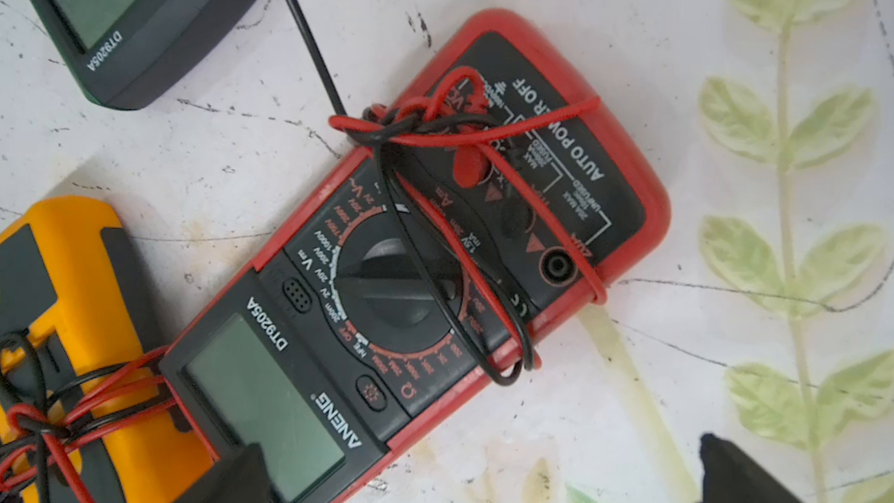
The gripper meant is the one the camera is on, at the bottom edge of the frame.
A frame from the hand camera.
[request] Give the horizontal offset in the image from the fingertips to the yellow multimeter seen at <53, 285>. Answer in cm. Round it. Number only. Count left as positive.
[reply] 16
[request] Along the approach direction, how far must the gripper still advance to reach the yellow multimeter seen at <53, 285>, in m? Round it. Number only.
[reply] 0.08
